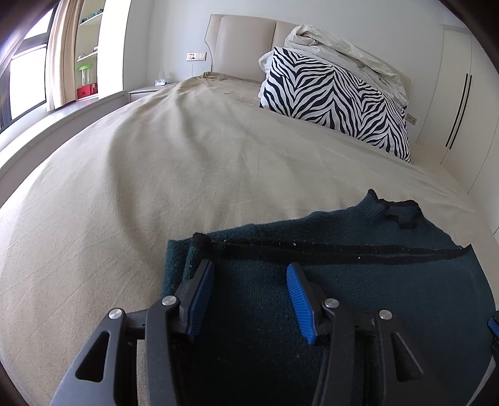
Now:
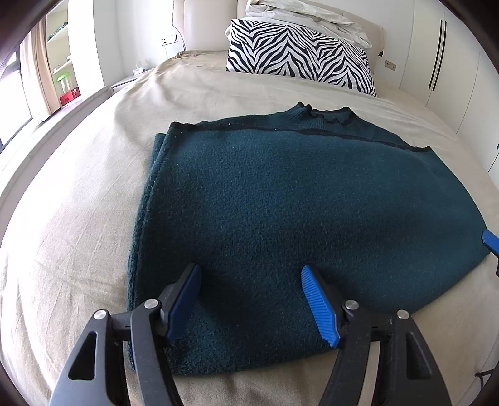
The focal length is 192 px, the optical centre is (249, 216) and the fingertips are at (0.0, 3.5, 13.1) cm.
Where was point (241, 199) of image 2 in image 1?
out of view
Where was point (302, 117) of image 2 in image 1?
[378, 219]
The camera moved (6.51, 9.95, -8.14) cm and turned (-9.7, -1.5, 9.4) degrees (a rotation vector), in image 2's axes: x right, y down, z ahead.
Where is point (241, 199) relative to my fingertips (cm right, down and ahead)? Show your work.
Same point in image 1: out of view, so can't triangulate
Depth ≈ 14.4 cm
Right of the camera = (x - centre x) · depth / focal length = (241 - 249) · 14.4 / 192 = -0.6 cm
Down from the camera = (y - centre y) · depth / focal length = (199 - 216) · 14.4 / 192 = -1.3 cm
From the fingertips = (right, down, depth) - fingertips = (-0.6, -1.3, 14.4) - (0.0, 3.5, 13.1) = (-0.6, -4.8, 1.3) cm
Would the fingertips close on that exact spot? no
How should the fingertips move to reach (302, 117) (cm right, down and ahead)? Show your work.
Same point in image 1: (378, 219)
Lens distortion: too large to triangulate
Depth ≈ 25.0 cm
Right of the camera ≈ 7.9 cm
Down from the camera ≈ -14.8 cm
From the fingertips = (right, down, depth) - fingertips = (7.9, -14.8, 25.0) - (0.0, 3.5, 13.1) = (7.9, -18.3, 11.9) cm
Would the fingertips close on that exact spot? no
